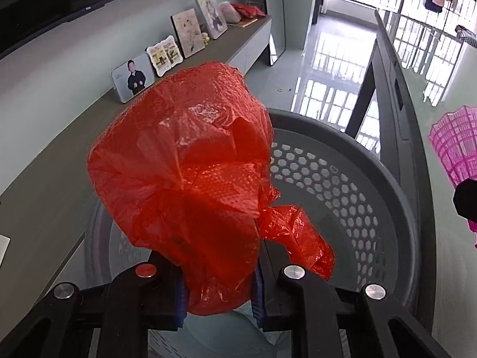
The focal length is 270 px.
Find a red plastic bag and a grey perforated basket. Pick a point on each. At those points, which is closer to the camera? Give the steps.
Red plastic bag: at (179, 170), depth: about 7.4 cm
Grey perforated basket: at (349, 204), depth: about 25.0 cm
Depths: 7.4 < 25.0
Closer to the camera: red plastic bag
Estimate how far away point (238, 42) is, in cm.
122.4
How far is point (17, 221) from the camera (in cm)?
49.6
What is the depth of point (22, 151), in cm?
59.6
